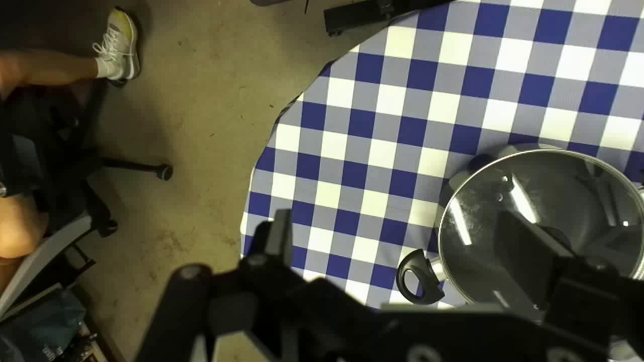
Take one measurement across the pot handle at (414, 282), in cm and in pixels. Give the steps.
Actual size ≈ 5.7 cm
Edges: (400, 291), (433, 271)
Apparent size = √((433 − 400)² + (291 − 271)²) = 39 px
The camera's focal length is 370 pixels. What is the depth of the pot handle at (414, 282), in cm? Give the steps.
Depth = focal length × actual size / apparent size = 370 × 5.7 / 39 = 54.1 cm
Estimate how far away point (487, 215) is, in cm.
59.2
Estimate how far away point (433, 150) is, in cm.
59.5
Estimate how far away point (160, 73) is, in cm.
153.2
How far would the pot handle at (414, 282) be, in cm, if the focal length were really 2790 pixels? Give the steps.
Depth = focal length × actual size / apparent size = 2790 × 5.7 / 39 = 407.8 cm
